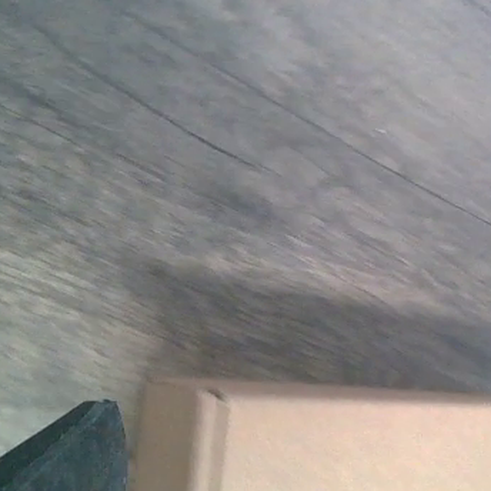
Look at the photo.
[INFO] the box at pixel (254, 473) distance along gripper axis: 4 cm
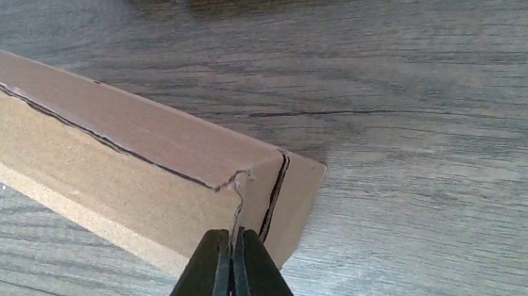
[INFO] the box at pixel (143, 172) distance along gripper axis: 3 cm
